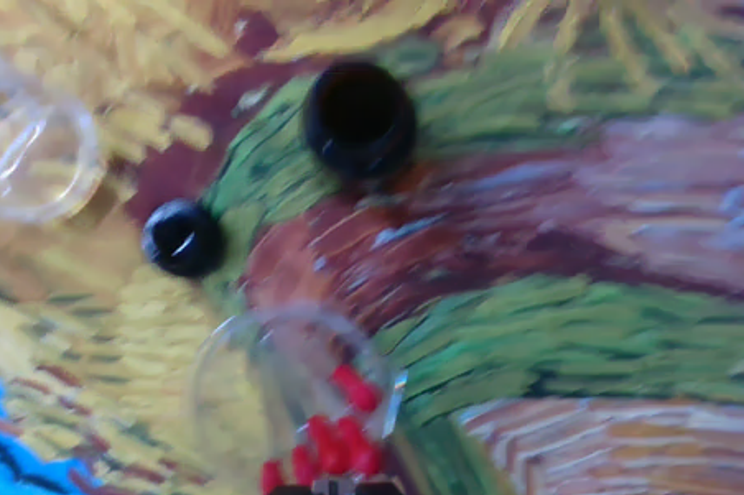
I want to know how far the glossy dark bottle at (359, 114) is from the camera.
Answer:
It's 32.4 centimetres away.
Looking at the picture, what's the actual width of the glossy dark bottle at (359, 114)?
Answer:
5.0 centimetres
